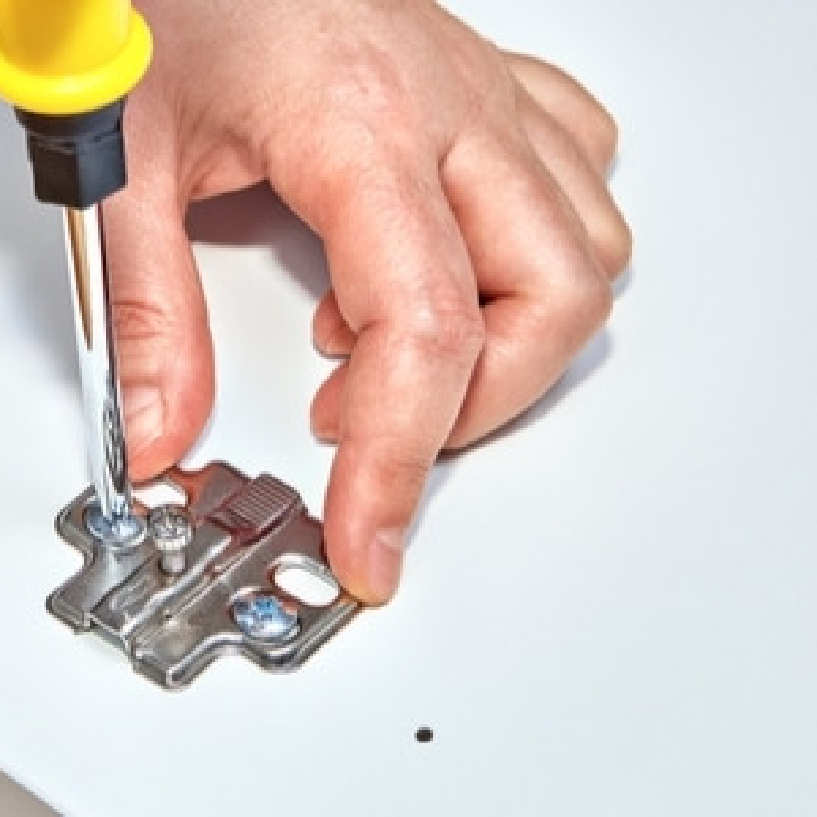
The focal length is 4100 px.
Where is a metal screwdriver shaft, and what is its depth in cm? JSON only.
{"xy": [99, 379], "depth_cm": 74.4}
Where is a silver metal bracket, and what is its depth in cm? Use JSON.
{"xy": [208, 578], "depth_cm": 75.6}
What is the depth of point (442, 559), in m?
0.759
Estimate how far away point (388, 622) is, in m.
0.748
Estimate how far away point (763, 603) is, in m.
0.750
